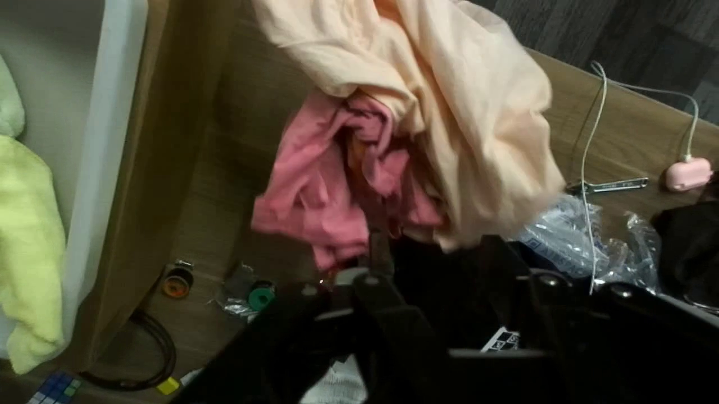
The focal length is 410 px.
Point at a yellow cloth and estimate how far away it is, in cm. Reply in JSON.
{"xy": [31, 223], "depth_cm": 34.0}
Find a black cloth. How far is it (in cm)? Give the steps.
Position in the image: (687, 223)
Opposite edges: (686, 206), (686, 295)
Apparent size = 295 − 206 = 89 px
True size ≈ 15.4 cm
Distance from the camera = focal length × true size ÷ apparent size = 410 × 15.4 ÷ 89 = 70.9 cm
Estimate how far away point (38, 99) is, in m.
0.378
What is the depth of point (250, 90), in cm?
64.0
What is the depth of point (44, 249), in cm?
34.3
